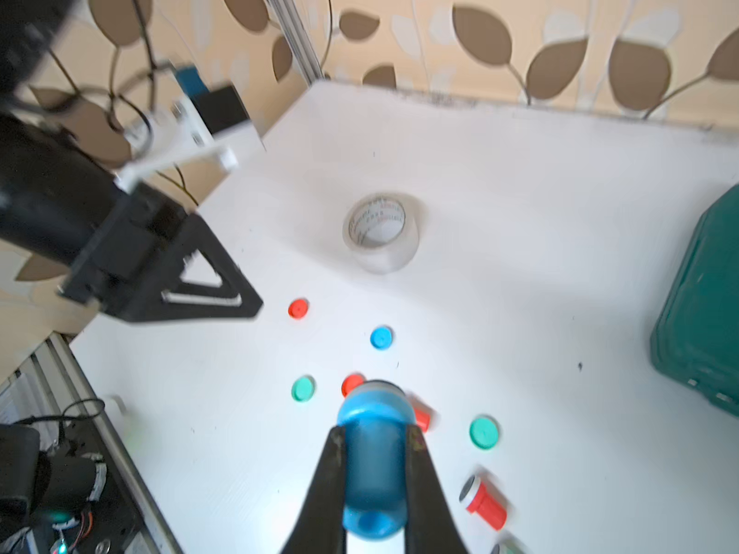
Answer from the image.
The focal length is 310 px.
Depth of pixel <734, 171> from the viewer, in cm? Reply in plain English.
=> The range from the camera to pixel <734, 171> is 34.6 centimetres.
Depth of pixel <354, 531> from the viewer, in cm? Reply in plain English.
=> The range from the camera to pixel <354, 531> is 6.2 centimetres.
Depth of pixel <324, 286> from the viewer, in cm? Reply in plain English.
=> The range from the camera to pixel <324, 286> is 44.3 centimetres.
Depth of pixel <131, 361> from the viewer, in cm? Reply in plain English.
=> The range from the camera to pixel <131, 361> is 48.8 centimetres.
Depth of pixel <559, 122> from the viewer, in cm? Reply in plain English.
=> The range from the camera to pixel <559, 122> is 46.0 centimetres.
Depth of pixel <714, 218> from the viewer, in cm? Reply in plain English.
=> The range from the camera to pixel <714, 218> is 27.6 centimetres.
